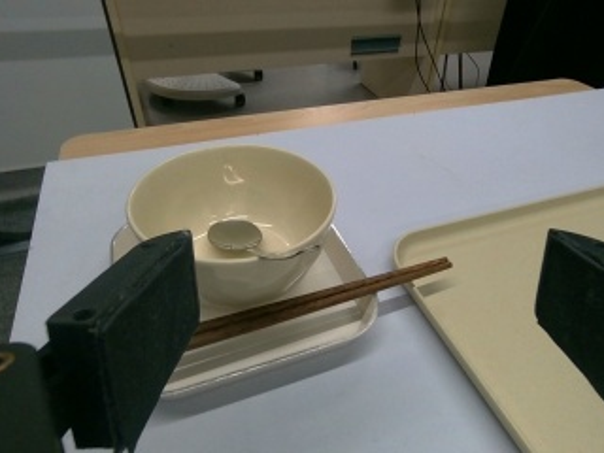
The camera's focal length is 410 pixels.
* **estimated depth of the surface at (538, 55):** 133.5 centimeters
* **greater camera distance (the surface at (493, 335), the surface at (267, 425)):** The surface at (493, 335)
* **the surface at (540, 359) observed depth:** 23.5 centimeters
